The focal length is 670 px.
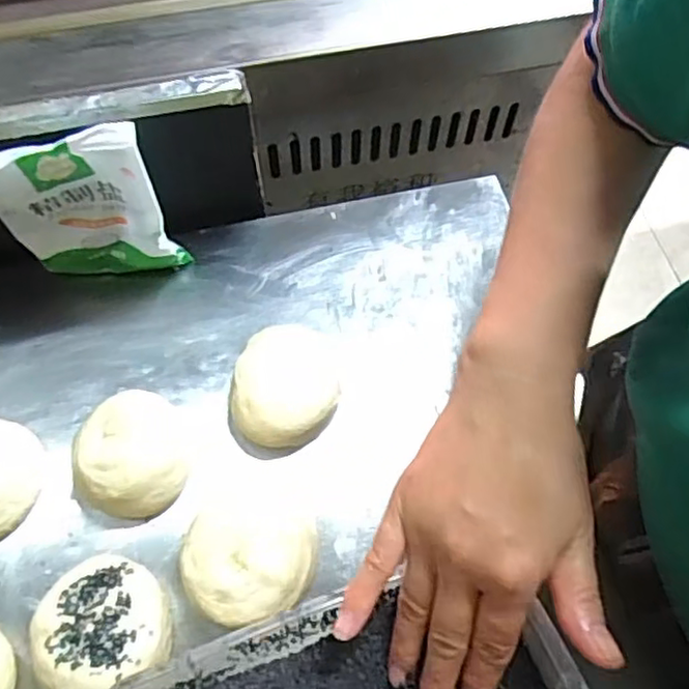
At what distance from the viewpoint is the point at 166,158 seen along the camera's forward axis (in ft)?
1.527

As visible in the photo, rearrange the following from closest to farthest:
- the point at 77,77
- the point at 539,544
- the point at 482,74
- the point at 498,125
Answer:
the point at 539,544
the point at 77,77
the point at 482,74
the point at 498,125

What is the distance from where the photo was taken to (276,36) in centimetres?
54.5

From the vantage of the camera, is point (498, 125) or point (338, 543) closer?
point (338, 543)

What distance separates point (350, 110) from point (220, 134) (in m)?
0.185

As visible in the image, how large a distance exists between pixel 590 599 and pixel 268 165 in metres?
0.485

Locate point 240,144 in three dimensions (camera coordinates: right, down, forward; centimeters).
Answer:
(-7.4, -14.2, 46.8)

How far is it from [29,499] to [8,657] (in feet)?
0.300

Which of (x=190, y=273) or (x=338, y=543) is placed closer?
(x=338, y=543)

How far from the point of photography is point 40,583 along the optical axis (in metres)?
0.439

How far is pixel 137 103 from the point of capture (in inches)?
16.41

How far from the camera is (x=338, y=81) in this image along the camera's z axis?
55.9cm

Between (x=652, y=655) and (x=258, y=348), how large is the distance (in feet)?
0.970

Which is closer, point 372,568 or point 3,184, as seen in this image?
point 372,568

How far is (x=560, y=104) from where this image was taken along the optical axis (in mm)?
353

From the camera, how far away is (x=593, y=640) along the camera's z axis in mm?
277

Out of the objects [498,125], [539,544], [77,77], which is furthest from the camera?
[498,125]

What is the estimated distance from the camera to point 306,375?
1.571 feet

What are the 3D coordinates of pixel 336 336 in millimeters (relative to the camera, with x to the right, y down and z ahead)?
(-6, -7, 505)

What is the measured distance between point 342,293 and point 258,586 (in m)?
0.222

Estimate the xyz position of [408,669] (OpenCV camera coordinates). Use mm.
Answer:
(30, 154, 332)

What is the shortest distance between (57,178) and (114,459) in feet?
0.600

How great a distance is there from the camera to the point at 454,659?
31.5 cm
